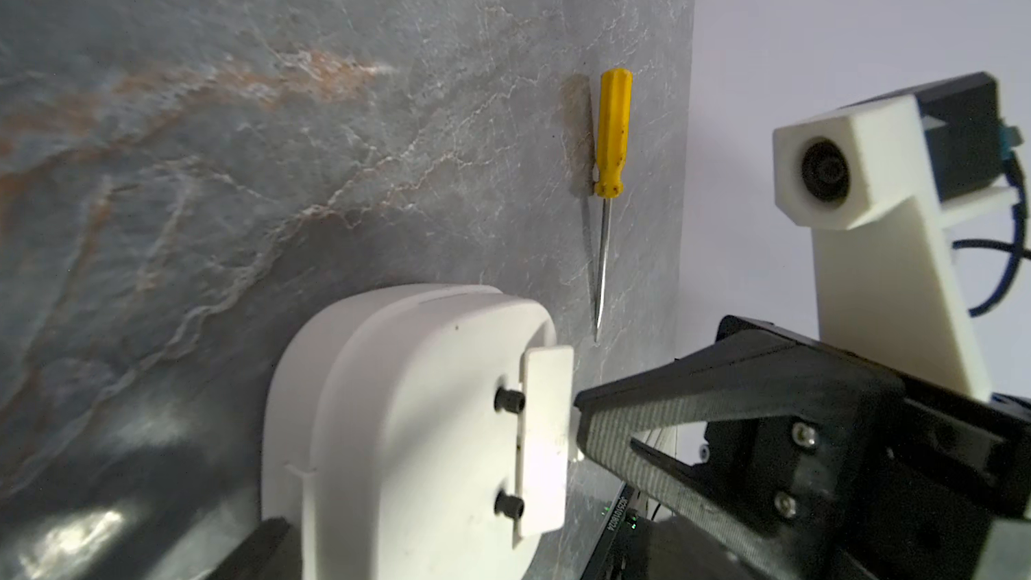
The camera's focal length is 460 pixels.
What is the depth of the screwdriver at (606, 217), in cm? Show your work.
Real span: about 15.4 cm
Edges: (599, 332), (617, 68)
Span in the image = sqrt((617 - 599)^2 + (332 - 68)^2) = 265 px
Distance from the camera = focal length * real span / span in the image = 460 * 15.4 / 265 = 26.7 cm
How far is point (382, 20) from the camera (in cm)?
13.1
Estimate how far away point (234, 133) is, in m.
0.099
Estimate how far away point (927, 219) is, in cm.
11.6
